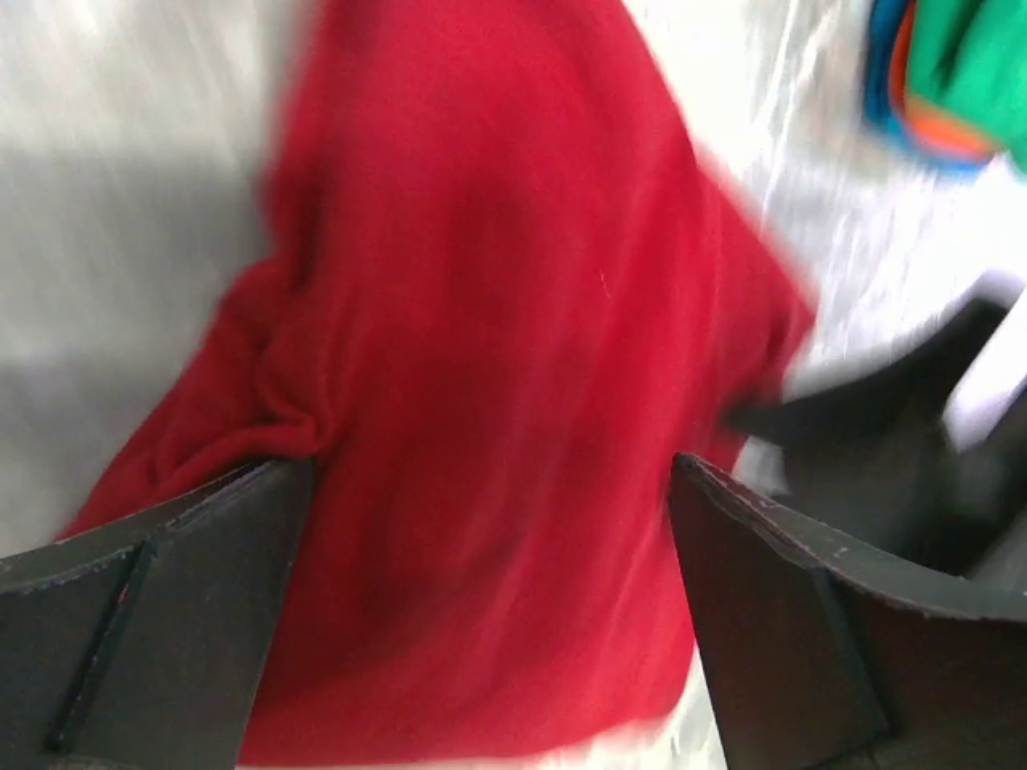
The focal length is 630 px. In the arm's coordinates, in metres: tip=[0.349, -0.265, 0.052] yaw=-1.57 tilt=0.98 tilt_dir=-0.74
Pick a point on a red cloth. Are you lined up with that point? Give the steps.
Red cloth: pixel (507, 305)
Spot straight below the gripper: (430, 443)
Error right in the image ≈ 0.025 m
Error up in the image ≈ 0.034 m
Image right, in the arm's axes = (cos(yaw), sin(yaw)) = (cos(-1.57), sin(-1.57)) = (0.001, -1.000)
Image up, in the arm's axes = (-sin(yaw), cos(yaw)) = (1.000, 0.001)
Move = error right * image right + error up * image up = 0.025 * (0.001, -1.000) + 0.034 * (1.000, 0.001) = (0.034, -0.025) m
Goal = tip + move = (0.349, -0.265) + (0.034, -0.025) = (0.383, -0.290) m
Length of the move = sqrt(0.034^2 + (-0.025)^2) = 0.042 m
Lined up (within 0.02 m)? 0.042 >= 0.02, so no
